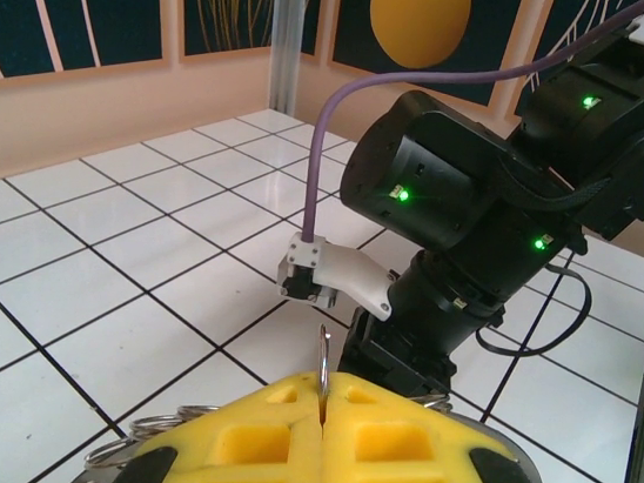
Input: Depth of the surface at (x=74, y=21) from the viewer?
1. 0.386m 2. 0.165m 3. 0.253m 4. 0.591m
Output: 4
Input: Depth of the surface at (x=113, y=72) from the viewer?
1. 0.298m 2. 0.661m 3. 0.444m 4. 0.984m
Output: 2
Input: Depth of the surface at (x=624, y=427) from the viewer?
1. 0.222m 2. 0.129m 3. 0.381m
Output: 3
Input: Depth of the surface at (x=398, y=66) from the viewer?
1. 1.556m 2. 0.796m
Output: 2
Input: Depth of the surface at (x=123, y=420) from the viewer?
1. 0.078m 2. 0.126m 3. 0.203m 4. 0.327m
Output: 4
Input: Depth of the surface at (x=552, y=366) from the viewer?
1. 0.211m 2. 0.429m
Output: 2
